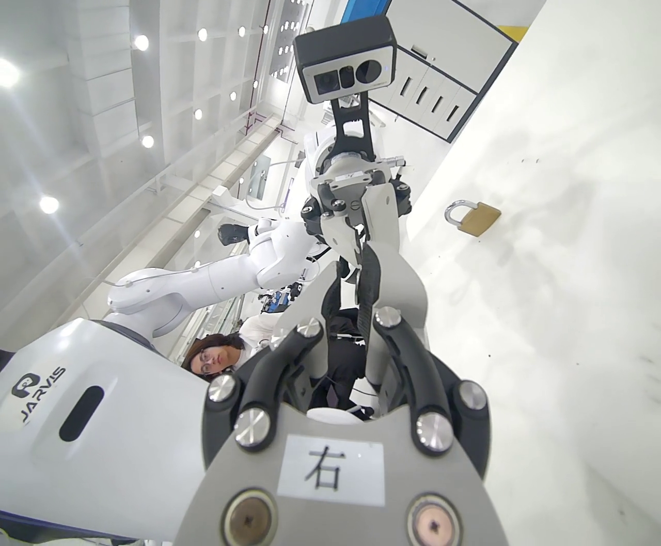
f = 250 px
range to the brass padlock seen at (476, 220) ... 31 cm.
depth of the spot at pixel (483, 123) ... 40 cm.
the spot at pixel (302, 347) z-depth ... 8 cm.
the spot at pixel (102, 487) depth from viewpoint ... 26 cm.
